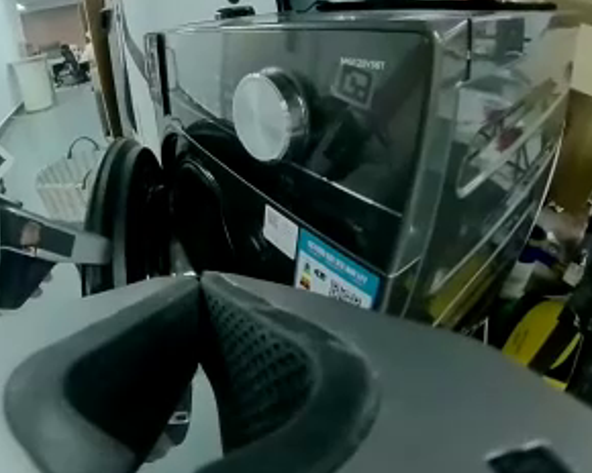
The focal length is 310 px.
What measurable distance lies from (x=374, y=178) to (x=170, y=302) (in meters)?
0.123

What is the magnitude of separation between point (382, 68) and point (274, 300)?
4.59 inches

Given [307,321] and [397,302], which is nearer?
[307,321]

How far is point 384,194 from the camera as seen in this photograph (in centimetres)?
17.3

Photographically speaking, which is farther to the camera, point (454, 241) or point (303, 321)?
point (454, 241)

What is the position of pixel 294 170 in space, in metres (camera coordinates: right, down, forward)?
(0.000, -0.045, 0.216)

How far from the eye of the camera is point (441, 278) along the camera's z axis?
260 mm

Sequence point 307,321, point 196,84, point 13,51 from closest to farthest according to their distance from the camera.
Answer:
point 307,321
point 196,84
point 13,51

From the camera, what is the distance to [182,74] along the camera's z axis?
314 mm

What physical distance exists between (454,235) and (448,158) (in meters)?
0.083

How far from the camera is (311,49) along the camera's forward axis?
0.524 feet

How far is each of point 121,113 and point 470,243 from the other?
4.334 feet

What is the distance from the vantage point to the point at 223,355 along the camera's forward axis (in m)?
0.110

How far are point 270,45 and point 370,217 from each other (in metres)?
0.128

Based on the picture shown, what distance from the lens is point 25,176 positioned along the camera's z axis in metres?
1.532

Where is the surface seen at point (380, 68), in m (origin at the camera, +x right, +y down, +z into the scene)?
(0.046, -0.078, 0.139)

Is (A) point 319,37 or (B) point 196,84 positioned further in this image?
(B) point 196,84

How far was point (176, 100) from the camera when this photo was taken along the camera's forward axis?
362mm

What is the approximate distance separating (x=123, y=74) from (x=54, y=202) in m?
0.522

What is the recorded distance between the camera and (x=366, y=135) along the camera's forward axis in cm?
16.3

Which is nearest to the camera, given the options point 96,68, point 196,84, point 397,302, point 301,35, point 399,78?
point 399,78

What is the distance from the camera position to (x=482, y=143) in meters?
0.190

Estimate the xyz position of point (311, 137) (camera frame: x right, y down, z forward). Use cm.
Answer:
(1.1, -6.0, 19.0)
